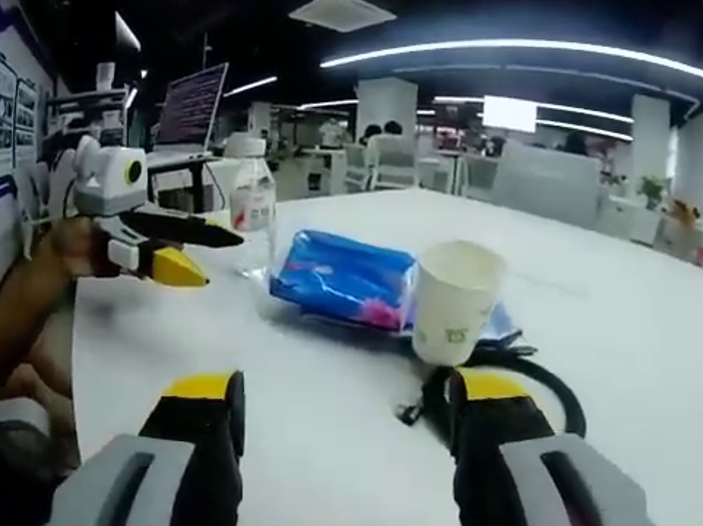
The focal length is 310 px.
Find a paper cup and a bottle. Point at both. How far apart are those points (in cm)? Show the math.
Paper cup: at (461, 273), depth ~ 23.0 cm
Bottle: at (252, 190), depth ~ 36.0 cm
Gap across the image ~ 21.7 cm
Depth gap = 36.0 - 23.0 = 13.0 cm
Distance = sqrt(gap across the image**2 + depth gap**2) = sqrt(21.7**2 + 13.0**2) = 25.3 cm
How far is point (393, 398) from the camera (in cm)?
21.1
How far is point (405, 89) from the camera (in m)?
4.58
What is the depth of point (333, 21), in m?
2.91
